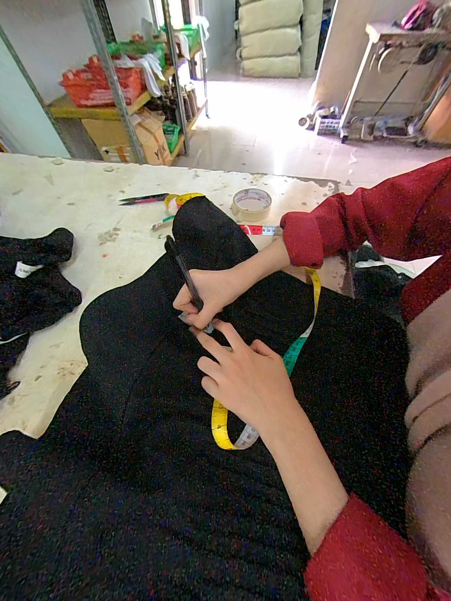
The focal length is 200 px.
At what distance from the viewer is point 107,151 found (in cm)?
129.2

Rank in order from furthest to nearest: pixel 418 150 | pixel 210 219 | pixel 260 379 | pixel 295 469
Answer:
pixel 418 150
pixel 210 219
pixel 260 379
pixel 295 469

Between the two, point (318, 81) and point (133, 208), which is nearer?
point (133, 208)

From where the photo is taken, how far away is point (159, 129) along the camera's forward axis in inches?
56.72

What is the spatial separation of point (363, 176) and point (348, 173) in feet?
0.452

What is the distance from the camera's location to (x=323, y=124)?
2.026 meters

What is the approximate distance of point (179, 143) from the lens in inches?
71.47

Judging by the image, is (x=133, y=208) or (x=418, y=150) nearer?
(x=133, y=208)

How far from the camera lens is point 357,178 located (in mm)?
1815

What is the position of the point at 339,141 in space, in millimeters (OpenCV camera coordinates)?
(1167, -1623, 2049)

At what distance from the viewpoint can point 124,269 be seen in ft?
1.210

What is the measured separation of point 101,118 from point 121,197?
112.8cm

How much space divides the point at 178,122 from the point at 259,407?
2.691 metres

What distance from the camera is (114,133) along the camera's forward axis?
1.211 metres

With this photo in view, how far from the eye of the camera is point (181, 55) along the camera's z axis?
157.7 centimetres

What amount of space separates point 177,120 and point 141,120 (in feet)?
2.854

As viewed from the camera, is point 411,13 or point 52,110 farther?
point 411,13

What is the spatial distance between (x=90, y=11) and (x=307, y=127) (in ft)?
6.446

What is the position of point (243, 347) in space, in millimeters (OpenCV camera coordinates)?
(23, 61, 260)

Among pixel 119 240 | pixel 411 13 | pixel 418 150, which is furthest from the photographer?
pixel 418 150

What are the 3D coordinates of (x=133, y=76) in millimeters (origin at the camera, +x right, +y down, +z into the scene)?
(-504, -1226, 1100)

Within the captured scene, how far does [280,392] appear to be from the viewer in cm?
22.2

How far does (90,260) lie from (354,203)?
464 mm
